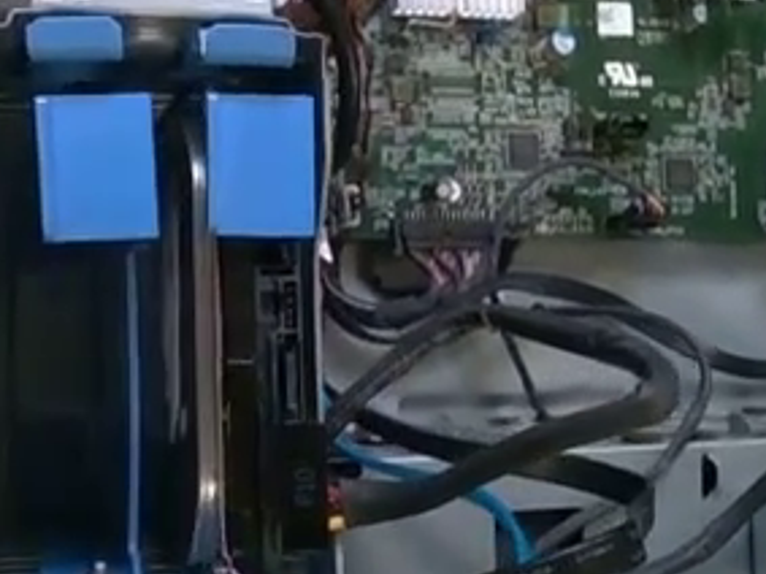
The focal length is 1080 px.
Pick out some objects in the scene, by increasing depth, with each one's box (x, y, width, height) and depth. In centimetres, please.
blue drive bracket: [24, 14, 136, 230], 19.0 cm
blue drive bracket: [206, 92, 113, 146], 19.6 cm

